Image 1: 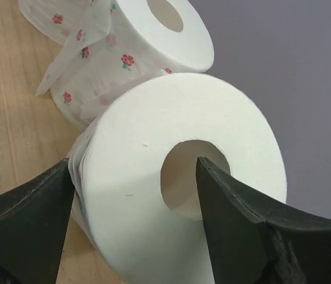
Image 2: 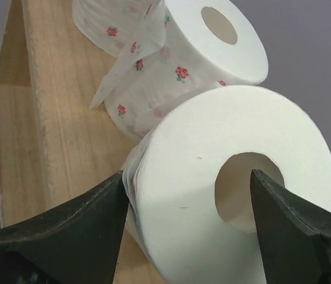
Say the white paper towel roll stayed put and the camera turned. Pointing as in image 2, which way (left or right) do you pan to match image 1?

right

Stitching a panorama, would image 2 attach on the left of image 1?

yes

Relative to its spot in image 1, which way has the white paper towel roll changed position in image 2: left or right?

right

